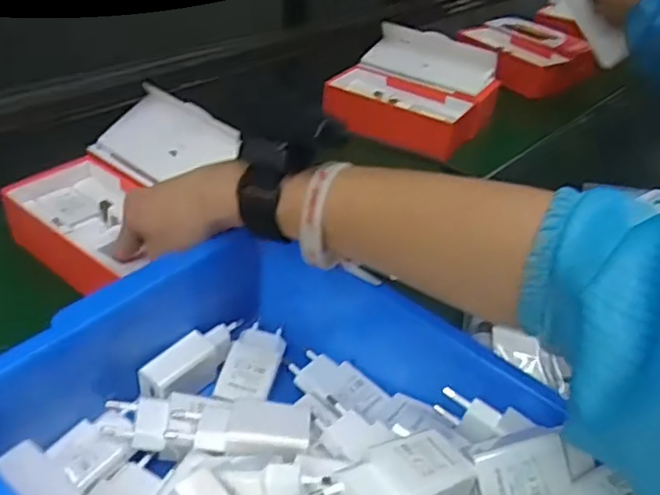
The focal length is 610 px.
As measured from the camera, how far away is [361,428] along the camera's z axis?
1.224 feet

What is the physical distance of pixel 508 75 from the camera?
1.027 meters

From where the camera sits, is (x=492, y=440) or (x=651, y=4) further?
(x=651, y=4)

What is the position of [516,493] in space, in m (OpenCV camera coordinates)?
(0.092, 0.121, 0.301)

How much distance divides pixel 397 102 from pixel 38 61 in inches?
30.09

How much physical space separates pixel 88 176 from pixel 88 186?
0.012m

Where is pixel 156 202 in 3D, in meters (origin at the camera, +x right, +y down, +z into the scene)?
(-0.119, -0.031, 0.416)

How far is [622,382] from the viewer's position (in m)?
0.235

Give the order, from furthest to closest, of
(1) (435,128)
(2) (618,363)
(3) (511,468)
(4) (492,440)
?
(1) (435,128) > (4) (492,440) > (3) (511,468) > (2) (618,363)

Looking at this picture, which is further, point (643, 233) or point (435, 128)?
point (435, 128)

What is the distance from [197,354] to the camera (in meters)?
0.400

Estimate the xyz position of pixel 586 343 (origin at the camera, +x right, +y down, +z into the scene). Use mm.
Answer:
(107, 40, 253)

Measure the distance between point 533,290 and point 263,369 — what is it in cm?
19.7

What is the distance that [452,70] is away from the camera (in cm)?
81.4

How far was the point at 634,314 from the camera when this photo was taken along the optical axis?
9.35 inches

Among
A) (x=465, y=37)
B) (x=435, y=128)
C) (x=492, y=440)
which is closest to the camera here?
(x=492, y=440)

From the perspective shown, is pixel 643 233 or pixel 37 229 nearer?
pixel 643 233

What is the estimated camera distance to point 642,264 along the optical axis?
0.248m

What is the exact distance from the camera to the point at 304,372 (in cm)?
42.9

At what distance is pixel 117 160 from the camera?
22.39 inches

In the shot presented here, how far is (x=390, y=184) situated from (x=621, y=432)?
0.584 ft

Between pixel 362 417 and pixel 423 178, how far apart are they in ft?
0.510

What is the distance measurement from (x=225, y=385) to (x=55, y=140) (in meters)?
0.521
